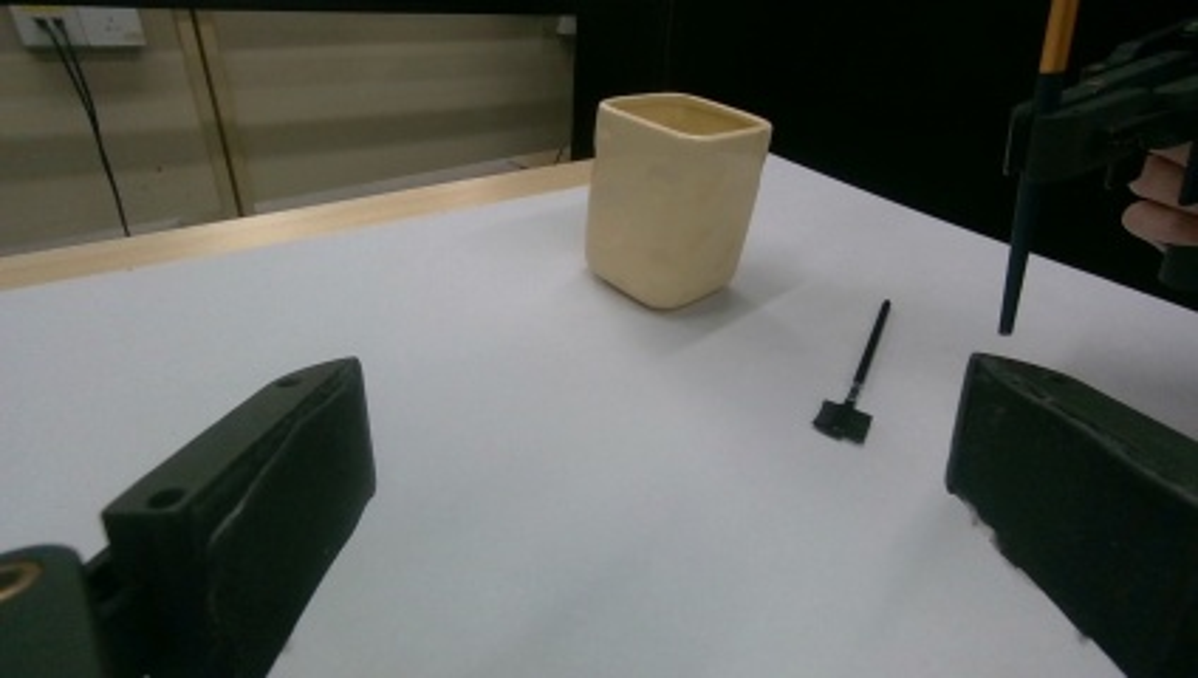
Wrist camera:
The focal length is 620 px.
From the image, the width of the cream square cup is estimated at 0.10 metres.
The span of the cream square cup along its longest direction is 0.14 metres.
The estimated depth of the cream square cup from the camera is 0.32 metres.
